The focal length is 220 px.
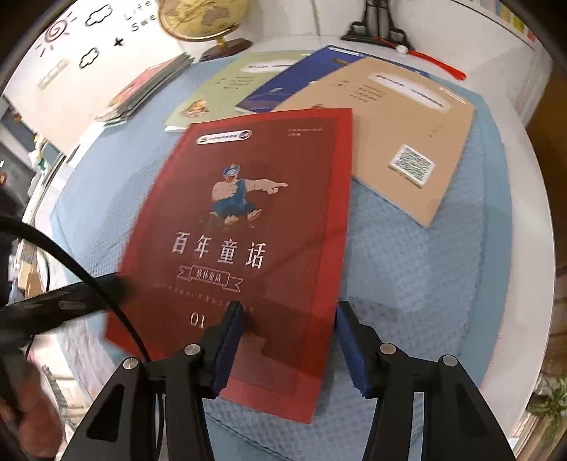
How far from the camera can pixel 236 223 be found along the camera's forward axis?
5.41 inches

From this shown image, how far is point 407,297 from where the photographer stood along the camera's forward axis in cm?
11.2

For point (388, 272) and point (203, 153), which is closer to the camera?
point (388, 272)

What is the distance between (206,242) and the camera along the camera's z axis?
0.447 ft

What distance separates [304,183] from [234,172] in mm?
55

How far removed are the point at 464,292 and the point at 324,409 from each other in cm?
11.3

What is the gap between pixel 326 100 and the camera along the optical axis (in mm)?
176

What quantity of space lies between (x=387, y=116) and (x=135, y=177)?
28.2cm

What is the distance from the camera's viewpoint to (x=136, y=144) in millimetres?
240

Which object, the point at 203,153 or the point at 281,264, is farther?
the point at 203,153

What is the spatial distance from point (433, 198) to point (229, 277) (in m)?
0.149

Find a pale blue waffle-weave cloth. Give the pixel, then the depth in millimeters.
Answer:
(407,277), 116 millimeters

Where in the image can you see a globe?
[205,17]

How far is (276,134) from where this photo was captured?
0.159m

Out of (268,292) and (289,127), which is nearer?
(268,292)

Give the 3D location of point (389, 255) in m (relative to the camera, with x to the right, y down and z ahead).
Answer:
(0.064, 0.003, 0.123)

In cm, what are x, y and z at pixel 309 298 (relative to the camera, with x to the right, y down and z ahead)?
(1.3, 2.6, 11.5)

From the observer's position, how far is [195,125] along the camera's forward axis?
0.197 m

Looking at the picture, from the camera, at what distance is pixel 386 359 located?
0.216ft
